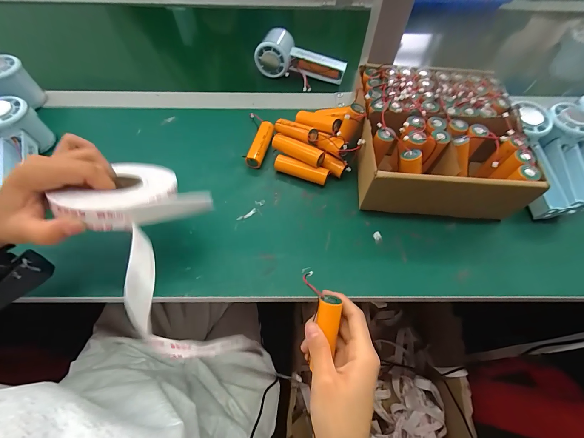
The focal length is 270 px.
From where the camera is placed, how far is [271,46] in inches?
17.12

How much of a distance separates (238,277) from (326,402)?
0.151 metres

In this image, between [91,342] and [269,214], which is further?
[91,342]

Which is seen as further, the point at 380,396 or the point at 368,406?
the point at 380,396

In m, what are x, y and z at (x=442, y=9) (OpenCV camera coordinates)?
(0.333, -0.465, 0.602)

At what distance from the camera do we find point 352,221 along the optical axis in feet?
1.113

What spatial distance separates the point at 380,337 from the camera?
2.490 feet

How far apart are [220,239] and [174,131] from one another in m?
0.208

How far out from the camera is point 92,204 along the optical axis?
222mm

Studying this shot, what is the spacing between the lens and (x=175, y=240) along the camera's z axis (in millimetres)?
321

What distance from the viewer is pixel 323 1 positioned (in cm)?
61.1

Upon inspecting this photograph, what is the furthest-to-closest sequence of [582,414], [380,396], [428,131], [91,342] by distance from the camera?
[380,396] > [582,414] > [91,342] > [428,131]

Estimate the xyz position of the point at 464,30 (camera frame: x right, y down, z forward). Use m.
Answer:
(0.401, -0.438, 0.633)

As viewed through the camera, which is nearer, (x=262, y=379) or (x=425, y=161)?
(x=425, y=161)

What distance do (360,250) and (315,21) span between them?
1.993 feet

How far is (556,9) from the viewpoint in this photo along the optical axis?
0.585 meters

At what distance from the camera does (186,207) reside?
0.818 feet

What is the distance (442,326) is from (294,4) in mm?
855

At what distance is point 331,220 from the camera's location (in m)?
0.340

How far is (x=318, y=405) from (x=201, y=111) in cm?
42.3

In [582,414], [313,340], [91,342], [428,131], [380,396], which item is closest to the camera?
[313,340]

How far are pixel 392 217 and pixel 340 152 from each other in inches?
4.13

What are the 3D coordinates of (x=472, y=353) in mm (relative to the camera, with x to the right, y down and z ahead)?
(426, 319, 641)
